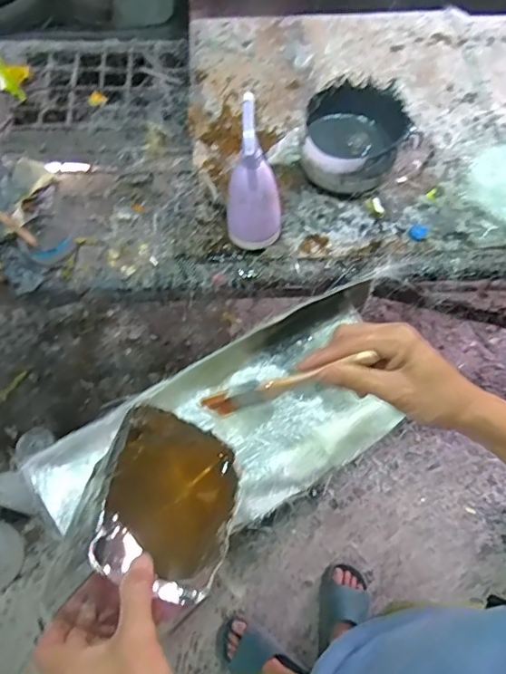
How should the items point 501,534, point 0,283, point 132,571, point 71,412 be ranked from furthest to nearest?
point 71,412 → point 501,534 → point 0,283 → point 132,571

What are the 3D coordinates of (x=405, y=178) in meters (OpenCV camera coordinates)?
(0.267, -0.276, 0.888)

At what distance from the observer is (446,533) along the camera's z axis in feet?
4.382

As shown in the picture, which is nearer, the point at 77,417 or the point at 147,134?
the point at 147,134

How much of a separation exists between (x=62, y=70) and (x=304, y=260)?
0.637m

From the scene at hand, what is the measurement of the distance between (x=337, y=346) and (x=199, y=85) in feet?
2.547

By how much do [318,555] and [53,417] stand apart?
2.714 feet

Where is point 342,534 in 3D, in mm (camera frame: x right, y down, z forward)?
(232, 515, 1321)

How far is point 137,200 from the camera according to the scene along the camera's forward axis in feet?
2.899

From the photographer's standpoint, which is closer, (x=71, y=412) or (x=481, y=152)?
(x=481, y=152)

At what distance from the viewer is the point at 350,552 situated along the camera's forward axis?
1.306m

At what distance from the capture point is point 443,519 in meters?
1.349

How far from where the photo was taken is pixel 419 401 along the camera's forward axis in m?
0.387

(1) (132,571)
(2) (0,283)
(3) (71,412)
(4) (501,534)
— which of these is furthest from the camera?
(3) (71,412)

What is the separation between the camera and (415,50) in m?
1.002

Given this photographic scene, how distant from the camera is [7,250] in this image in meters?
0.801

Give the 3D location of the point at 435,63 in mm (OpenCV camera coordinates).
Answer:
(357, -534, 992)

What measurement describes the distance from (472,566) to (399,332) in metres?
1.174

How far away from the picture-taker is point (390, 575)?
1294mm

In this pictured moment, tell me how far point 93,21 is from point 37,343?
45.26 inches

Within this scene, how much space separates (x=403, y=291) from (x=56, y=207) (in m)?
0.604

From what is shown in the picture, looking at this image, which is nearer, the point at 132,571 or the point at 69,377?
the point at 132,571

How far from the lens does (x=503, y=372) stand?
1517 millimetres
